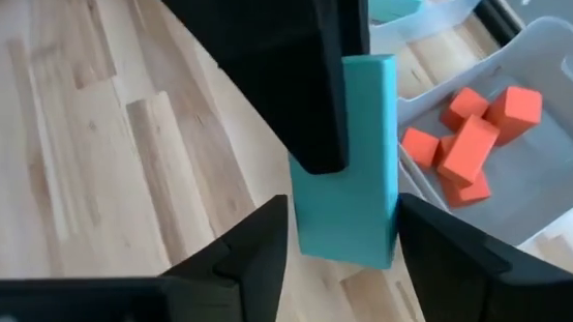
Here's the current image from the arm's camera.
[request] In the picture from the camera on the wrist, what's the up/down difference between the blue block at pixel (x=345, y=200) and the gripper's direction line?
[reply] Up by 0.008 m
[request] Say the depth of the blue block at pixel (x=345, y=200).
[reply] Around 0.097 m
